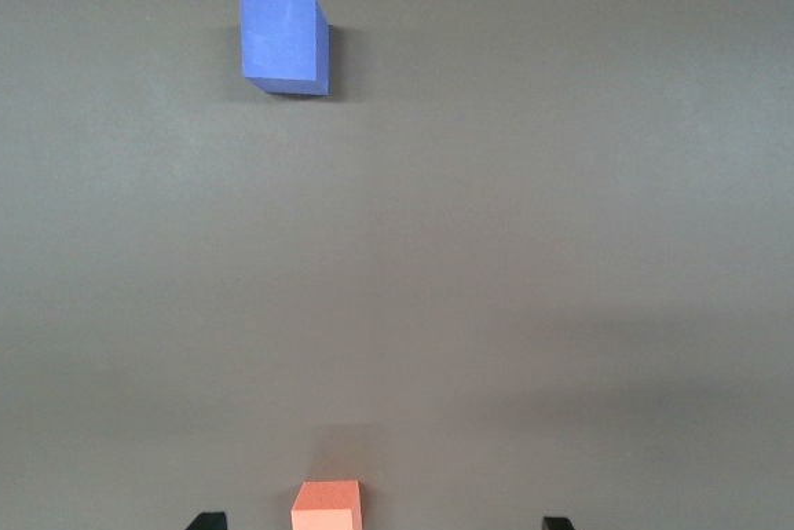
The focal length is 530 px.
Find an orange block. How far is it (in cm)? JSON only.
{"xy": [328, 522], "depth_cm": 52.1}
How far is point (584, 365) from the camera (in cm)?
54.3
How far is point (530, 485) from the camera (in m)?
0.574
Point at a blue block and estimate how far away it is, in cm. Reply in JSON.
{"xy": [285, 33], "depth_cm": 41.5}
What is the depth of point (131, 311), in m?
0.522
